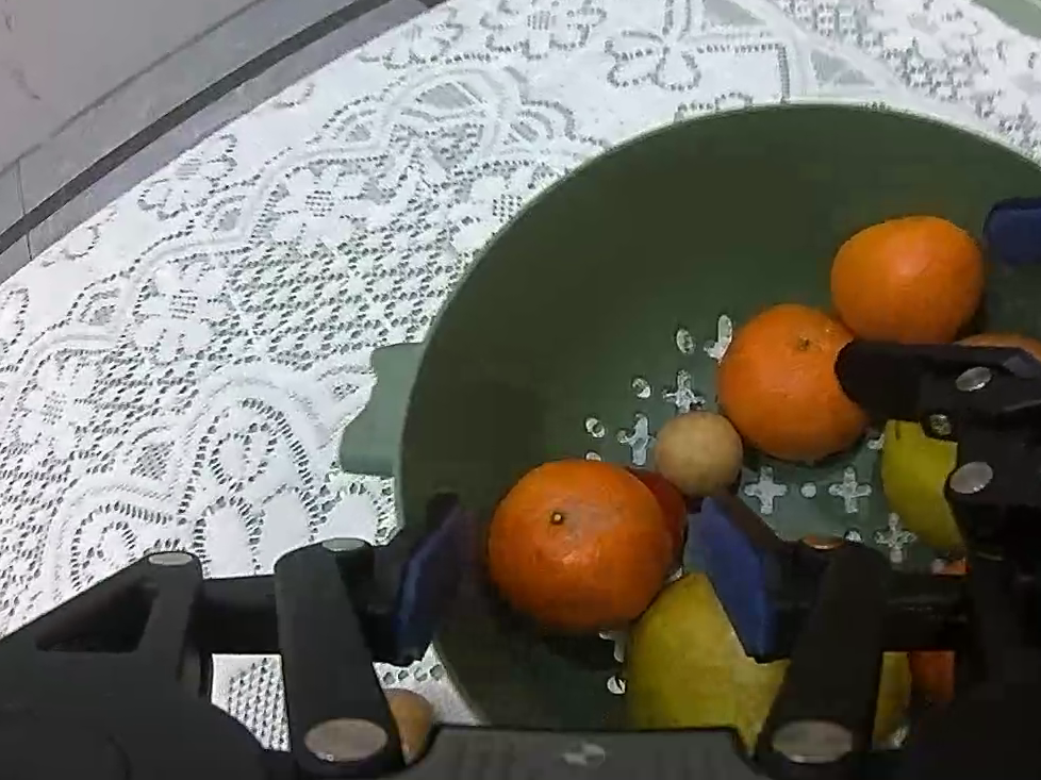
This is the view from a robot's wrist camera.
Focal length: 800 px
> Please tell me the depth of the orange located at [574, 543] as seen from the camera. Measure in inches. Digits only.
6.8
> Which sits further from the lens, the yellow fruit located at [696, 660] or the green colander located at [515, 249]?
green colander
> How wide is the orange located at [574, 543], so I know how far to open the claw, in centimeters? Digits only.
4.4
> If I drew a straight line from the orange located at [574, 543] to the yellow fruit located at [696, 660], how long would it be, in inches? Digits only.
1.5
